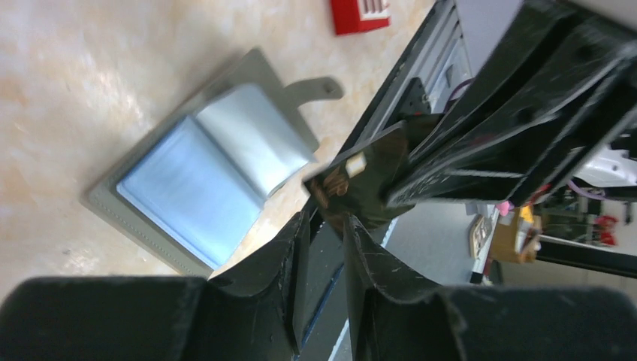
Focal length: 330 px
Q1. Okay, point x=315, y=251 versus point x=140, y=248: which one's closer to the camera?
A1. point x=140, y=248

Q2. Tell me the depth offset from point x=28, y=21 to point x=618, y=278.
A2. 3466 mm

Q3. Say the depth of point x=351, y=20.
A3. 330 mm

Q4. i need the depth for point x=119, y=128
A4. 200 mm

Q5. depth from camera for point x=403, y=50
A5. 458 mm

